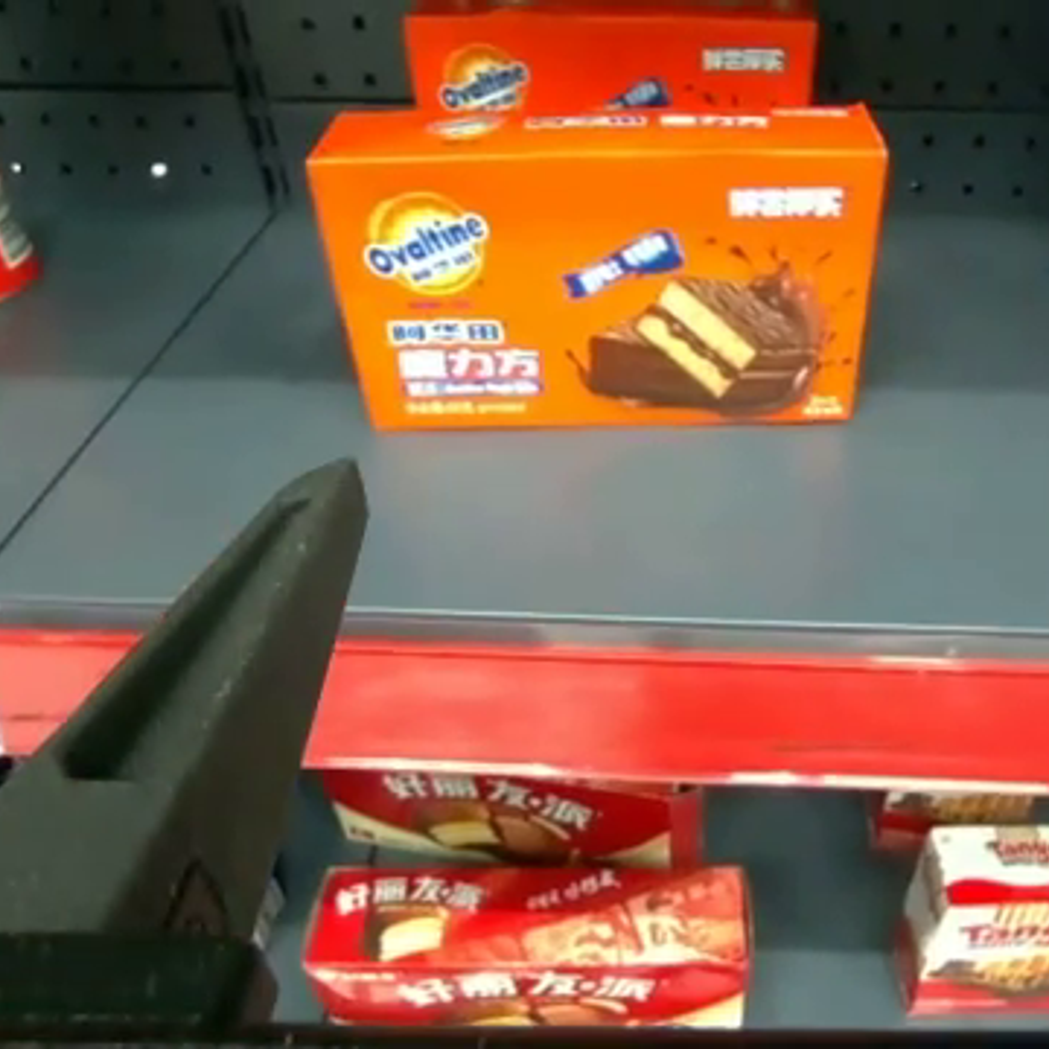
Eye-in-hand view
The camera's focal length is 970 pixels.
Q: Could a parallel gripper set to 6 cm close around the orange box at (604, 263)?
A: No
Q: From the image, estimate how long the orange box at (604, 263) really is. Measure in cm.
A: Approx. 18.1 cm
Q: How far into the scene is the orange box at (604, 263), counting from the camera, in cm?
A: Approx. 32.4 cm
